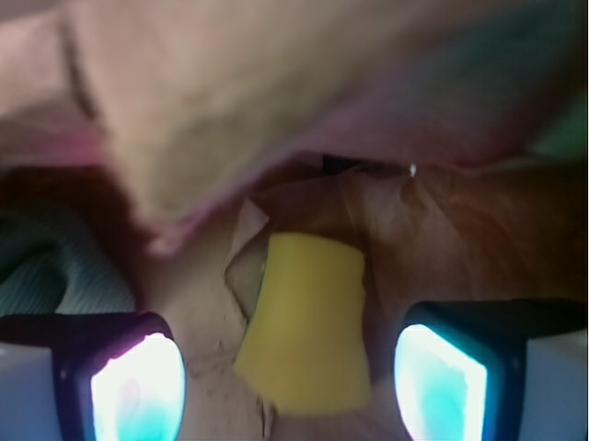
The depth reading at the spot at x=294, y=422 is 11.6 cm.
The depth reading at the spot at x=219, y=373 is 12.0 cm.
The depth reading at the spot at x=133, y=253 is 12.8 cm.
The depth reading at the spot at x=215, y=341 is 12.3 cm.
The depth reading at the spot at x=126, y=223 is 12.9 cm.
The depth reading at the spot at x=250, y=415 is 11.7 cm.
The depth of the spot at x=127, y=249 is 12.8 cm.
